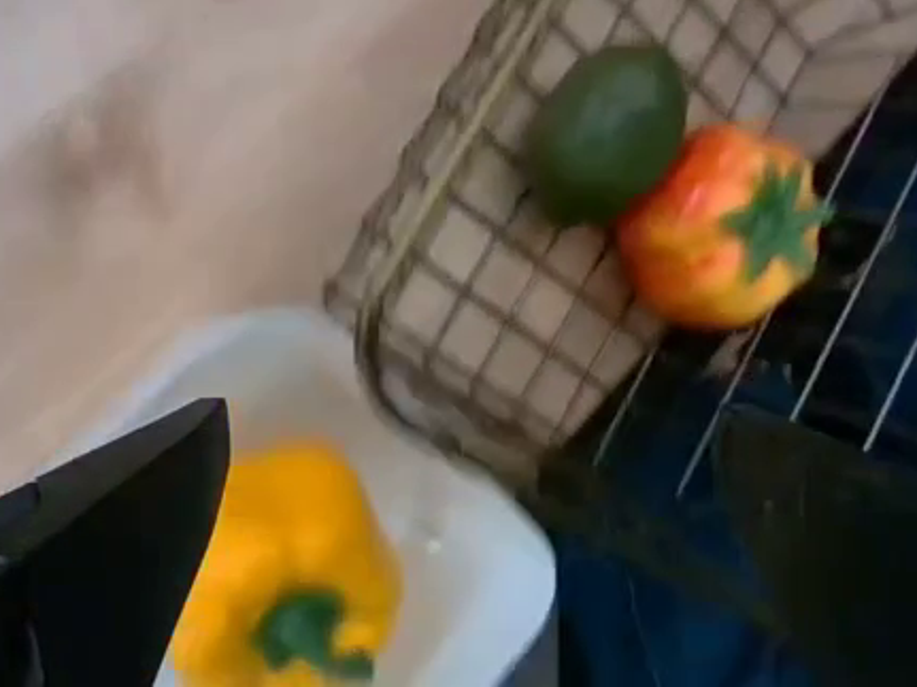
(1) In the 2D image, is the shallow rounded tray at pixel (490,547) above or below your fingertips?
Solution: In the 2D image, the shallow rounded tray at pixel (490,547) is below the fingertips.
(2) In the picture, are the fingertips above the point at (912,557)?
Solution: Yes.
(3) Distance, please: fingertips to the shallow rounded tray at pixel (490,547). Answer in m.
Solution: The gap is 0.218m.
